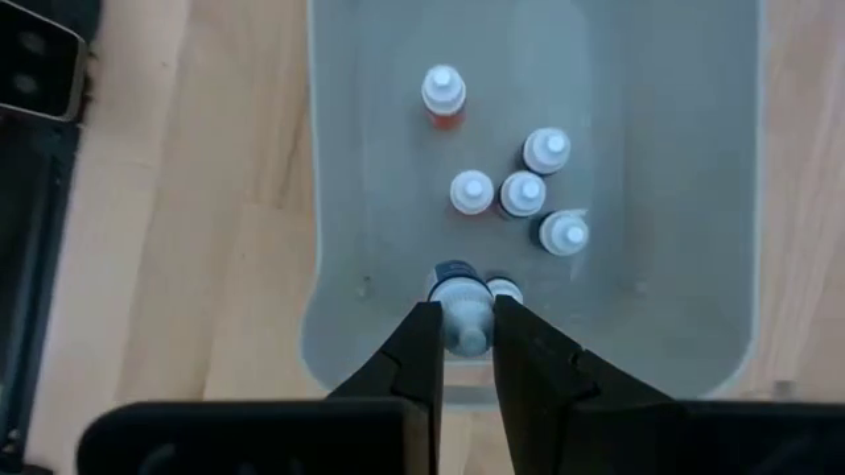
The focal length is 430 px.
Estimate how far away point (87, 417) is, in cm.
20.9
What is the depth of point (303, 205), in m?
0.211
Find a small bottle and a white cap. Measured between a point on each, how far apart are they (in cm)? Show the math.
Small bottle: pixel (444, 87), depth ≈ 16.5 cm
White cap: pixel (470, 193), depth ≈ 16.8 cm
Gap in the image plane ≈ 4.2 cm
Depth gap = 16.8 - 16.5 = 0.3 cm
Straight-line distance = sqrt(gap in the image plane^2 + depth gap^2) = sqrt(4.2^2 + 0.3^2) = 4.2 cm
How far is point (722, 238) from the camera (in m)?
0.125
